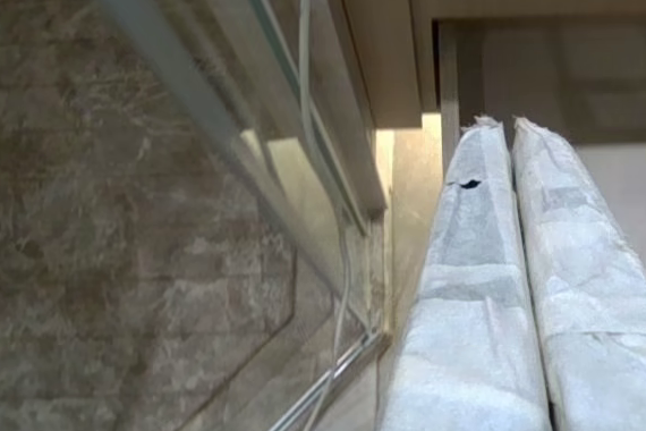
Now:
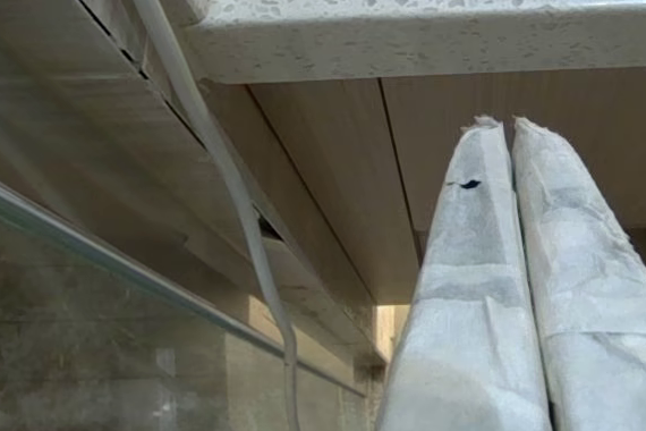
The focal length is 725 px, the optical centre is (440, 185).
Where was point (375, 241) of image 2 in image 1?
[369, 0]
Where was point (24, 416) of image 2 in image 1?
[46, 260]
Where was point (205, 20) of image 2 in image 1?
out of view
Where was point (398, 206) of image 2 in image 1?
out of view
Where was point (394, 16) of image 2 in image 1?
out of view
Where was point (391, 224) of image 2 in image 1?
out of view
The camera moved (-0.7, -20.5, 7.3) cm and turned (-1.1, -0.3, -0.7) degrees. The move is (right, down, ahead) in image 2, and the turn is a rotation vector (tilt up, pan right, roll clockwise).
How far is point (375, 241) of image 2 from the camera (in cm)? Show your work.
Same point in image 1: (369, 0)
Lens distortion: small
Without the rotation = (369, 0) rotated by (1.1, 0.3, 0.7) degrees = (375, -16)
Parallax in y = -16 - 241 = -257 px
Pixels from centre = -16 - 185 = -201 px
Depth = (focal length * move down - pixels from centre * move ahead) / parallax = (725 * (-20.5) - (-201) * 7.3) / (-257) = (-14862.5 - (-1467.3)) / (-257) = -13395.2 / (-257) = 52.1 cm
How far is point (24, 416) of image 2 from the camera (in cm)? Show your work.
Same point in image 1: (46, 260)
Lens distortion: small
Without the rotation = (46, 260) rotated by (1.1, 0.3, 0.7) degrees = (51, 241)
Parallax in y = 241 - 416 = -175 px
Pixels from centre = 241 - 185 = 56 px
Depth = (focal length * move down - pixels from centre * move ahead) / parallax = (725 * (-20.5) - 56 * 7.3) / (-175) = (-14862.5 - 408.8) / (-175) = -15271.3 / (-175) = 87.3 cm
